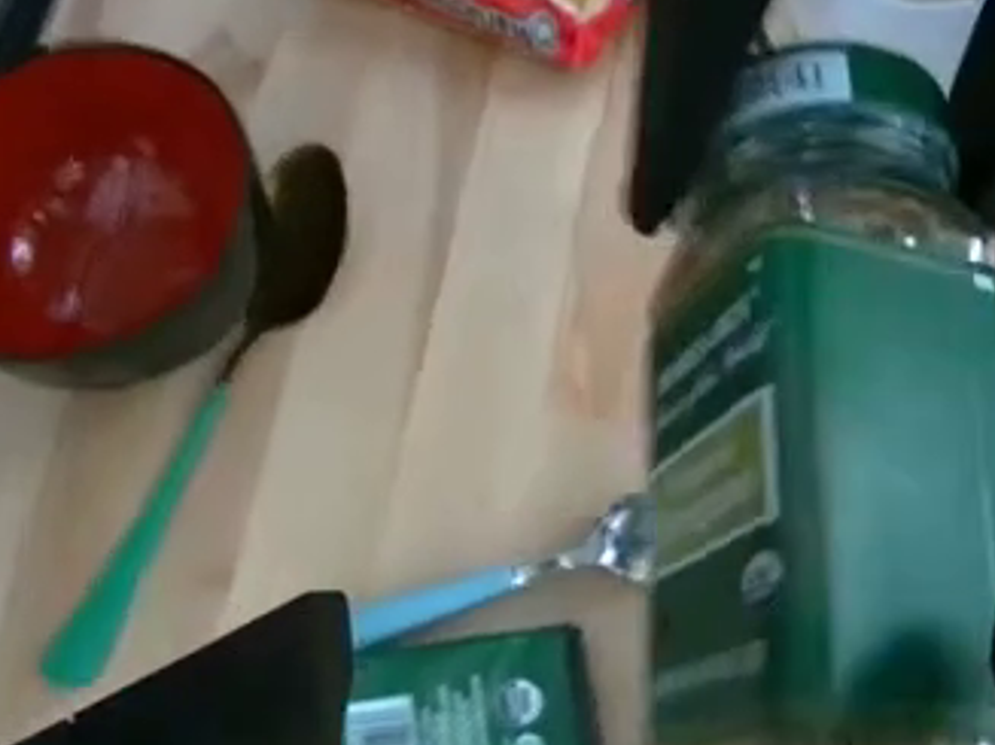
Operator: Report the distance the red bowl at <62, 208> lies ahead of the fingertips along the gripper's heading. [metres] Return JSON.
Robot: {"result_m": 0.244}
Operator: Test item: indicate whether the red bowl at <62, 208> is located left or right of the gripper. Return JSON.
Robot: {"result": "left"}
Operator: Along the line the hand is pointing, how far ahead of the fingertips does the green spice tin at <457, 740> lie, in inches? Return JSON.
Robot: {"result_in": 5.6}
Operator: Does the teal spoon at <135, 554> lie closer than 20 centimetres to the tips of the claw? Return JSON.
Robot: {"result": false}
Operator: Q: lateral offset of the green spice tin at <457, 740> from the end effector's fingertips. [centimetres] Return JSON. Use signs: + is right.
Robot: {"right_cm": -5.2}
